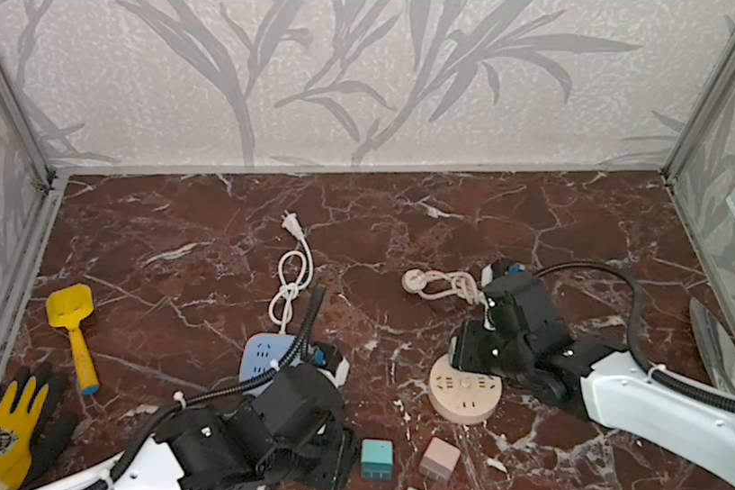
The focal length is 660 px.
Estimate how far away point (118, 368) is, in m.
0.982
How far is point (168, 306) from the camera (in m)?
1.052
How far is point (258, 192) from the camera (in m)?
1.218
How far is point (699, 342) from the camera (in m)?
1.000
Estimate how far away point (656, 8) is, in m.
1.035
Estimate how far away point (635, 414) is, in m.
0.588
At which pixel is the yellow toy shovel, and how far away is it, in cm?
(66, 308), 102.6 cm
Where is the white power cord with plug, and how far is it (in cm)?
(295, 268), 109.7 cm
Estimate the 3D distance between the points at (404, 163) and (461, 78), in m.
0.211
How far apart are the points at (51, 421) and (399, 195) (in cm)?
67.4
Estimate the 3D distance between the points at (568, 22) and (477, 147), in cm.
28.5
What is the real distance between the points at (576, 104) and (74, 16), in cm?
85.9
